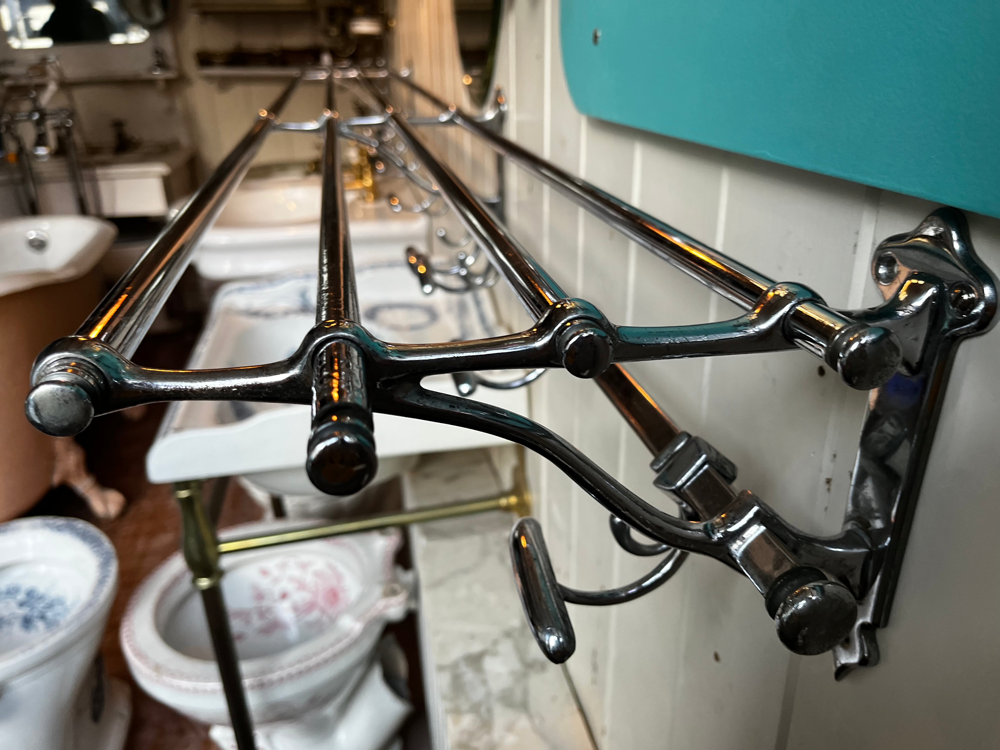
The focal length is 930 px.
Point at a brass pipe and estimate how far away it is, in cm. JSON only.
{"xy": [384, 522], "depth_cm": 123.5}
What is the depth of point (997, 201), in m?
0.394
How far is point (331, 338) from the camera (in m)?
0.383
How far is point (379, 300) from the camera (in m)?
1.339
